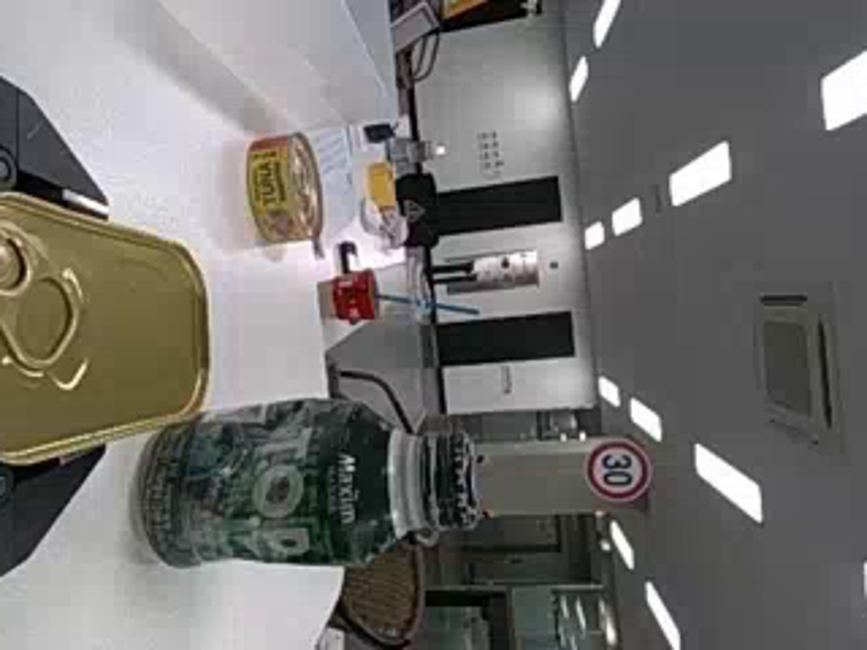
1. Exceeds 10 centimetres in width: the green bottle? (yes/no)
No
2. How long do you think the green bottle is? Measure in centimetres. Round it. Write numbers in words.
Thirteen centimetres
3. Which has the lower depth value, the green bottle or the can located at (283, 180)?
The green bottle
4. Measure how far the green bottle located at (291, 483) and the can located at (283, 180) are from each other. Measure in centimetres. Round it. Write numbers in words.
Twenty-three centimetres
